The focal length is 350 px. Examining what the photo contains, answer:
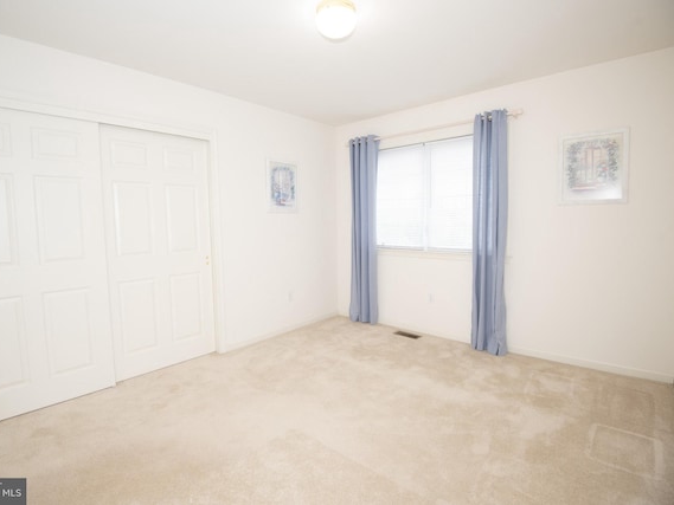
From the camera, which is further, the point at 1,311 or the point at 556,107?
the point at 556,107

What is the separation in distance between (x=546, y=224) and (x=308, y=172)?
2.67m

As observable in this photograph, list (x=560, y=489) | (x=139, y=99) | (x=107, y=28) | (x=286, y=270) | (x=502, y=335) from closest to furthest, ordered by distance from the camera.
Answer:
1. (x=560, y=489)
2. (x=107, y=28)
3. (x=139, y=99)
4. (x=502, y=335)
5. (x=286, y=270)

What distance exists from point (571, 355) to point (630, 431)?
1092 mm

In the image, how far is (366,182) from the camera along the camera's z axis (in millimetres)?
4413

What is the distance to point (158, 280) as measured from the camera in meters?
3.17

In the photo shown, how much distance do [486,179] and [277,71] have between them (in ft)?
7.18

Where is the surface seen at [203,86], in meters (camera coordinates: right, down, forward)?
(-1.27, -1.56, 3.27)

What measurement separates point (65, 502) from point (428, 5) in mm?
3305

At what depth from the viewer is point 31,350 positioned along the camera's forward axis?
8.05 ft

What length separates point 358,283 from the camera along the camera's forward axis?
4593 mm

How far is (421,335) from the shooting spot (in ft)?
13.6

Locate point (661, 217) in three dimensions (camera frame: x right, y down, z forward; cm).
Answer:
(253, -28, 285)

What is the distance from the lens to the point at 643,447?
210 centimetres

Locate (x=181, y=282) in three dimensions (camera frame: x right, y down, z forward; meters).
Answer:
(-1.50, 0.29, 3.35)

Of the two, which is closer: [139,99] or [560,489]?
[560,489]

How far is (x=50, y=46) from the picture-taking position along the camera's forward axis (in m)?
2.43

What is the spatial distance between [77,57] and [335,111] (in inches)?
98.6

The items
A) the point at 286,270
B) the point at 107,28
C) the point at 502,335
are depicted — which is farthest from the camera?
the point at 286,270

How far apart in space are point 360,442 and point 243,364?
1.56 metres

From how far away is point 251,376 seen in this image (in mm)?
3054

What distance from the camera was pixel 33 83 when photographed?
2.38 m

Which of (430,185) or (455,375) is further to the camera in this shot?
(430,185)
